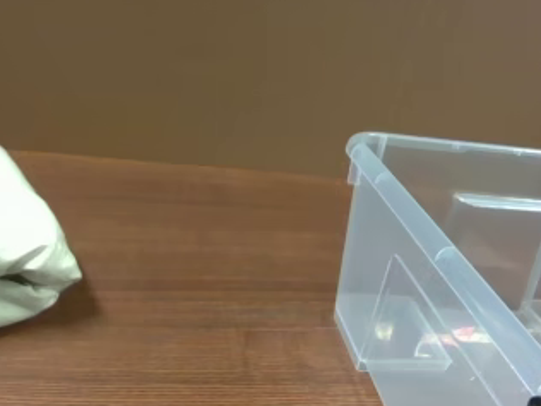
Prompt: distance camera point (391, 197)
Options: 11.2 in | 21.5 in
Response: 11.2 in

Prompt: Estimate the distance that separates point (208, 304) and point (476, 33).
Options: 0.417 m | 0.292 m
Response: 0.417 m

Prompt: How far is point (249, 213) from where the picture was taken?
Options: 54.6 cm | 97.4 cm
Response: 54.6 cm

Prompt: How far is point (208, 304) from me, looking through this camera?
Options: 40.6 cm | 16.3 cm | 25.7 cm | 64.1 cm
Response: 40.6 cm

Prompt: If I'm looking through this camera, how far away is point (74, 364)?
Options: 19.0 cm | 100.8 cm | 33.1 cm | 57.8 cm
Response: 33.1 cm

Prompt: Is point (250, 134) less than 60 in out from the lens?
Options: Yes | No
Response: Yes

